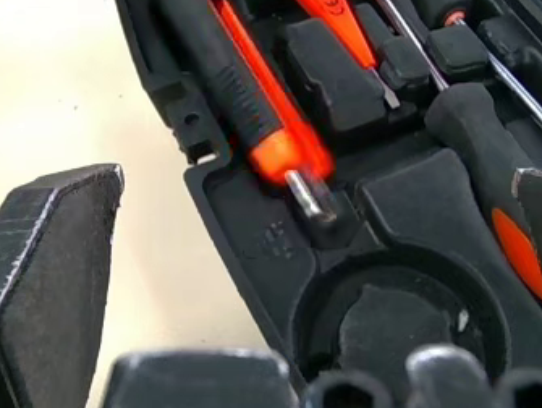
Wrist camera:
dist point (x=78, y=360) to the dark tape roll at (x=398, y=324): 122 mm
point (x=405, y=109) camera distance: 227 mm
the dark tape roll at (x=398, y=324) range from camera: 185 mm
